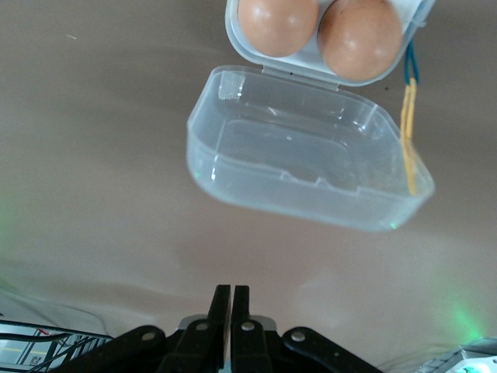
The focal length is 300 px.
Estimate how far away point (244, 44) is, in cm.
17.1
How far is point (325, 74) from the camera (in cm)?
18.2
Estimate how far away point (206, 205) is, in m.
0.32
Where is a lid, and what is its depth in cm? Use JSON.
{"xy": [282, 143], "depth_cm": 21.1}
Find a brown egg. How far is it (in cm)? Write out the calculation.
Pixel: (278, 27)
Opposite edges: (241, 28), (314, 28)
Apparent size = 314 − 241 = 73 px
Real size ≈ 3.8 cm
Depth = focal length × real size ÷ apparent size = 300 × 3.8 ÷ 73 = 15.6 cm
